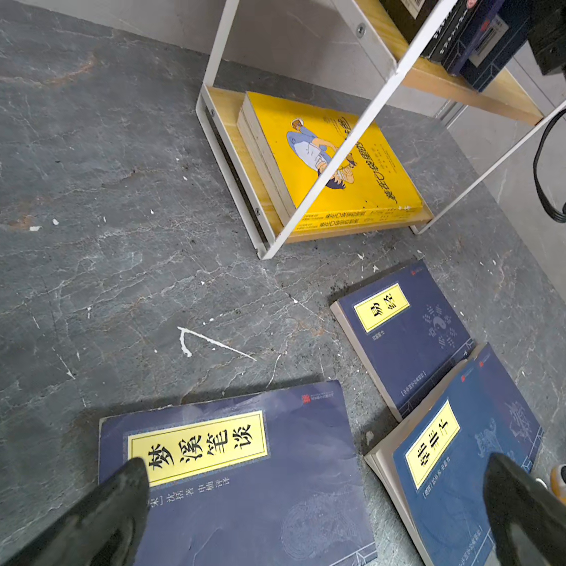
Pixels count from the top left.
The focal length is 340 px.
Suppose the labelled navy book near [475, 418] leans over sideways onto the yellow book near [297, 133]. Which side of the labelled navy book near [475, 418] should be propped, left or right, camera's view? Left
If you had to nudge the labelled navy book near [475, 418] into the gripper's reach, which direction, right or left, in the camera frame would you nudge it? Left
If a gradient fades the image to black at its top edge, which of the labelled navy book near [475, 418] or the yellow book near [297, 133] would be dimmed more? The yellow book
